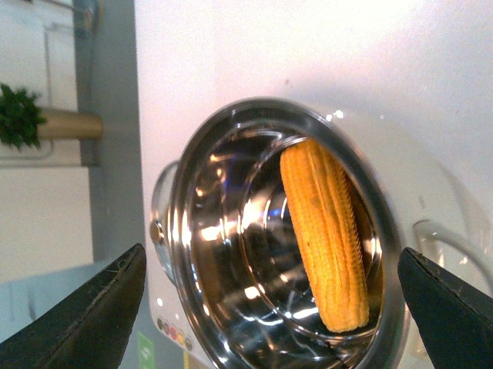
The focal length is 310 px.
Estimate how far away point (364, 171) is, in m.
0.179
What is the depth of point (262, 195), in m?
0.351
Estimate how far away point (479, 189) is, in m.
0.247
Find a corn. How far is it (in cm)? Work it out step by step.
Location: (313, 178)
Edge pixels: (305, 141), (351, 329)
Size in pixels = sqrt((351 - 305)**2 + (329 - 141)**2) = 194 px
Physical size ~ 16.2 cm
Distance from the camera = focal length * physical size / size in pixels = 310 * 16.2 / 194 = 25.9 cm
